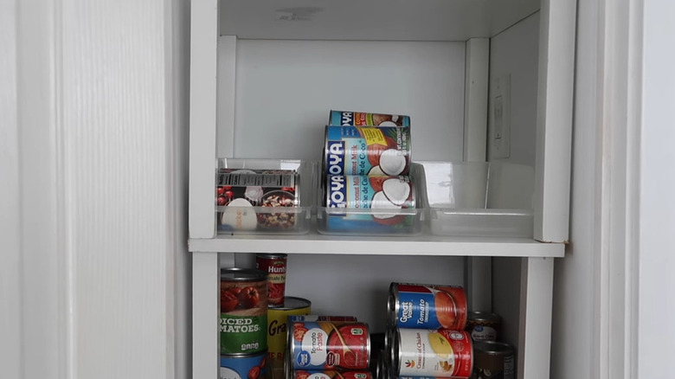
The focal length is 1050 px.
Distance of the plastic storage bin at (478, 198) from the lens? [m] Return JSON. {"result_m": 1.500}
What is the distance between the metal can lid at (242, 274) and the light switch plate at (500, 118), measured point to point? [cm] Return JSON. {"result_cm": 43.3}
